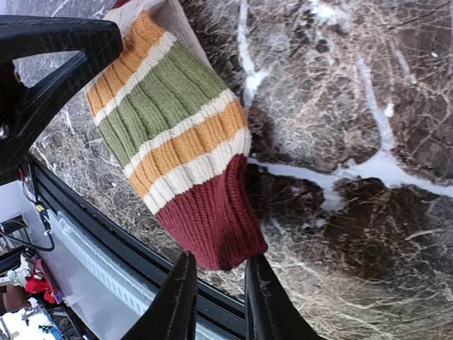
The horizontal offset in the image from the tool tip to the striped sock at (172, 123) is 24 mm left.
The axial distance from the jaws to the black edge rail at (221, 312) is 23 mm.
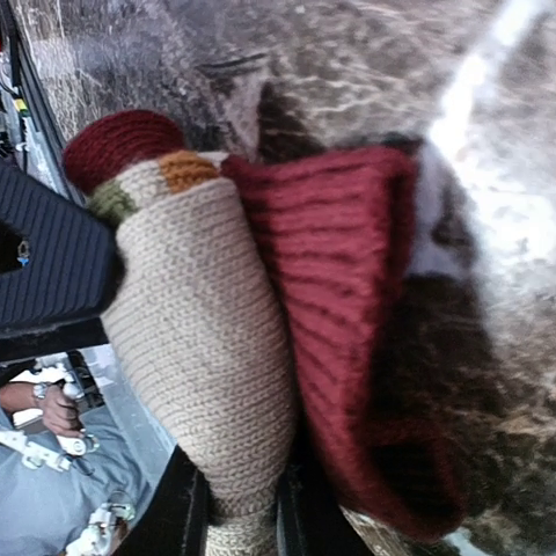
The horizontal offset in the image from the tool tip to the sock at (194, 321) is 8 mm left.
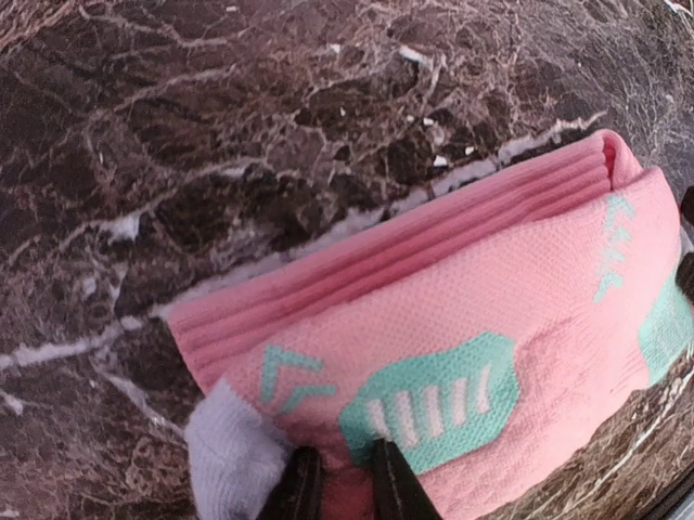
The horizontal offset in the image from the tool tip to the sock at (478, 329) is 31 mm right.
